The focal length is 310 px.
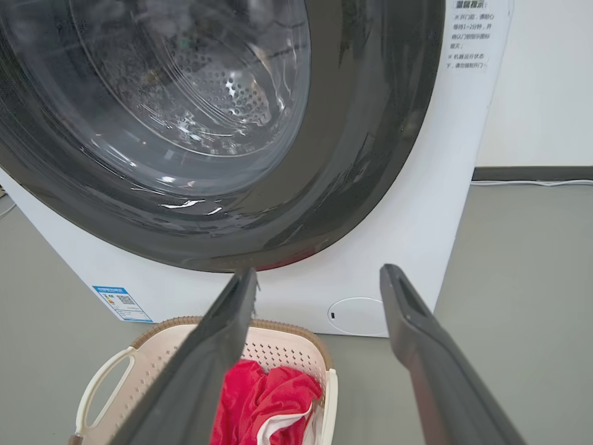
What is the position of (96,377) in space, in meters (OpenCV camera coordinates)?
(-0.266, 0.206, 0.396)

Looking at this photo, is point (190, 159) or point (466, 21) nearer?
point (466, 21)

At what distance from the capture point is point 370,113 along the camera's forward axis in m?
0.267

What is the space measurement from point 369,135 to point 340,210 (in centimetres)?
8.9

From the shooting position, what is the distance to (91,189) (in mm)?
409

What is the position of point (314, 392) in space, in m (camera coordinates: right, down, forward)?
(0.025, 0.245, 0.419)

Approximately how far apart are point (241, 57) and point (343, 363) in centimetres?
50.0

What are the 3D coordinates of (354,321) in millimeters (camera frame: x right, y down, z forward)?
(107, 183, 547)

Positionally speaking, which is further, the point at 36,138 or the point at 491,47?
the point at 36,138

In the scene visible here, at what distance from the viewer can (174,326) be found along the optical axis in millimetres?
478

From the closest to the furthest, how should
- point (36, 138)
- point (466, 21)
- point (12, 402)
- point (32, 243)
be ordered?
1. point (466, 21)
2. point (36, 138)
3. point (12, 402)
4. point (32, 243)

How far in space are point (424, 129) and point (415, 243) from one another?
0.537 feet

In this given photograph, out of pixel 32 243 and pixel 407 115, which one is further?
pixel 32 243

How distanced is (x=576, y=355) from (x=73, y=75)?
86.6 centimetres

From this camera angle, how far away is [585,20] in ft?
2.302

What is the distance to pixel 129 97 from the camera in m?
0.378

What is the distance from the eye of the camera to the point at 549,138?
0.912m

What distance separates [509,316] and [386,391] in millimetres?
303

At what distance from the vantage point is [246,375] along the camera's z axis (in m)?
0.489

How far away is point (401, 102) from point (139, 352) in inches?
19.17

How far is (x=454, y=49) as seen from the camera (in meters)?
0.257

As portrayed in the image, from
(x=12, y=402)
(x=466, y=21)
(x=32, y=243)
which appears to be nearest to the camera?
(x=466, y=21)

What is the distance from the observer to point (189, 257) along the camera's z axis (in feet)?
1.399
